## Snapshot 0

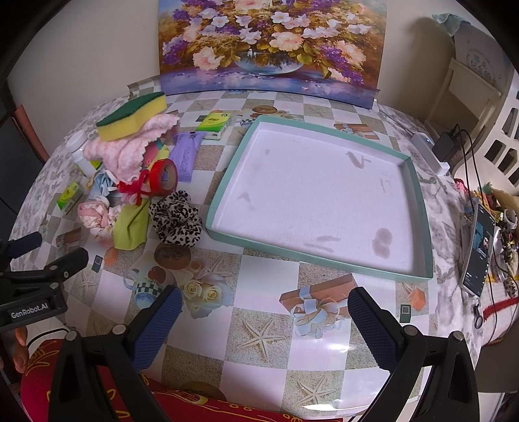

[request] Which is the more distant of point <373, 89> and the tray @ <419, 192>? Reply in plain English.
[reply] Point <373, 89>.
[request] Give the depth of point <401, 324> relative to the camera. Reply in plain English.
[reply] Approximately 18.6 centimetres.
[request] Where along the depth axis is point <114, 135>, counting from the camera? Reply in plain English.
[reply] I'd say 17.9 centimetres.
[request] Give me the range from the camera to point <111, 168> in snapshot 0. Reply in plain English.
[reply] 20.6 centimetres from the camera.
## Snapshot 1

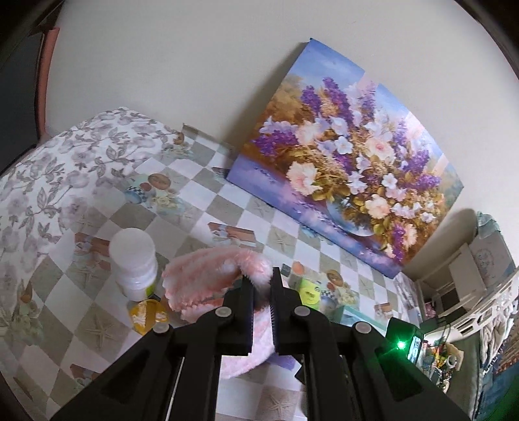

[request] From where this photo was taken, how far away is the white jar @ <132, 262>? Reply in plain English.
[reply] The depth is 16.1 centimetres.
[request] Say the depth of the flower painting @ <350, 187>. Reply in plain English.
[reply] It's about 42.6 centimetres away.
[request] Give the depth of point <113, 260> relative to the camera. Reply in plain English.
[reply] Approximately 15.1 centimetres.
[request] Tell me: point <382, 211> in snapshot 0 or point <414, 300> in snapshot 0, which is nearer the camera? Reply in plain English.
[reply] Going with point <414, 300> in snapshot 0.
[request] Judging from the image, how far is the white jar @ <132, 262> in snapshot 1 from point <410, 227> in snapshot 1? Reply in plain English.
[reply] About 61.9 centimetres apart.
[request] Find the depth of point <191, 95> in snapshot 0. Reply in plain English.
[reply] Maybe 42.5 centimetres.
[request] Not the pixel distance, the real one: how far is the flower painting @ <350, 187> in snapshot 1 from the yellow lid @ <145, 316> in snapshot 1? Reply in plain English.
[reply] 46.6 centimetres or so.
